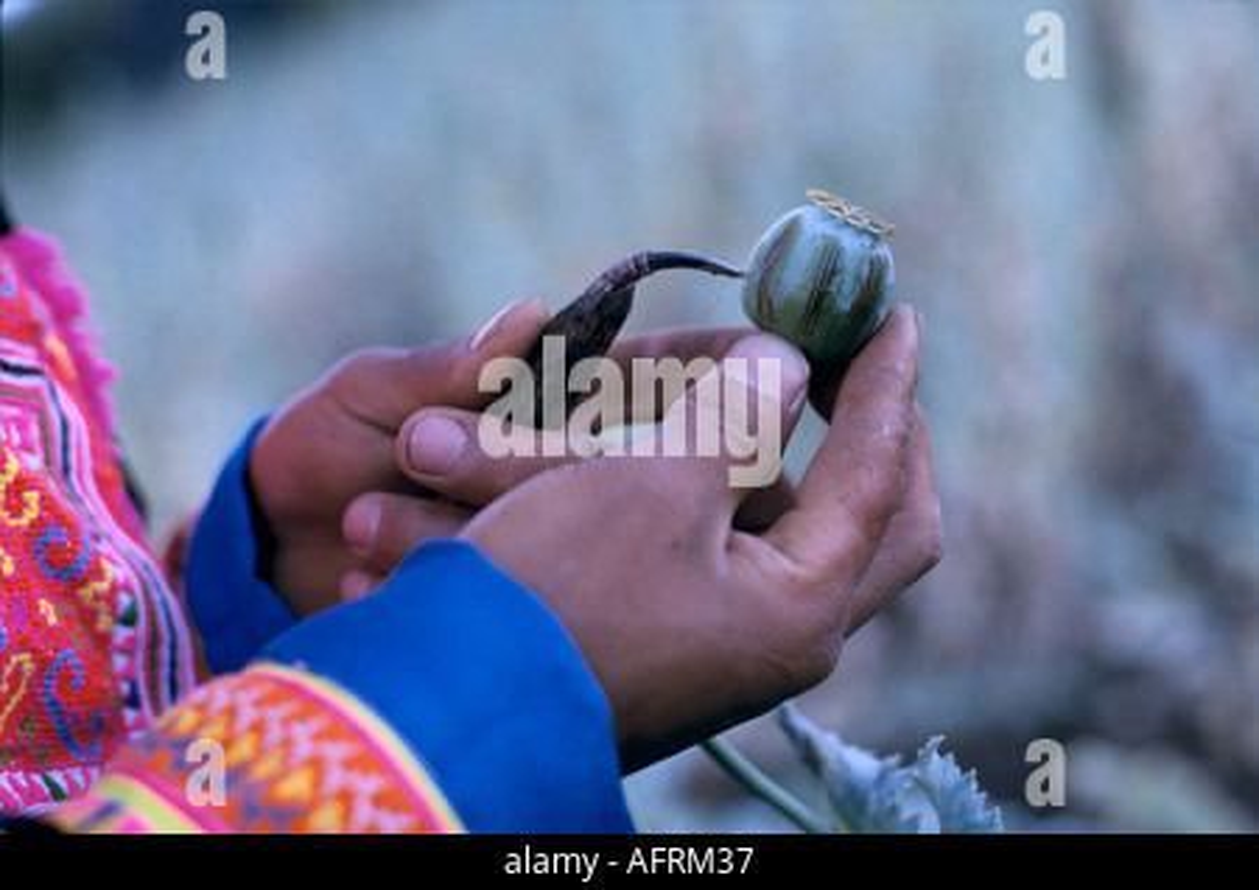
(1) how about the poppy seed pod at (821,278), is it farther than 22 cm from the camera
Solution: Yes.
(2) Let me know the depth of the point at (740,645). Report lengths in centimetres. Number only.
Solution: 38.8
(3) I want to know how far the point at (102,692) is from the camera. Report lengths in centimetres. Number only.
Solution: 46.4
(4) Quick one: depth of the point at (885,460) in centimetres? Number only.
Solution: 42.7
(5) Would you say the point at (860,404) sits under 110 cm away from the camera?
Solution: Yes.
